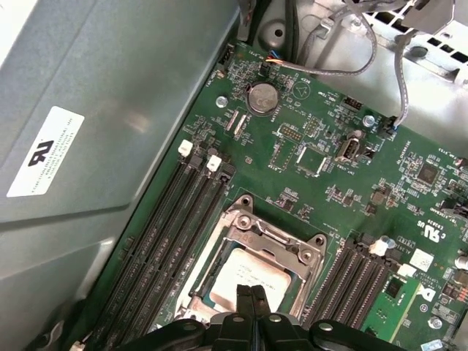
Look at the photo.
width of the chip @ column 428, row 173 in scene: 0.5 inches
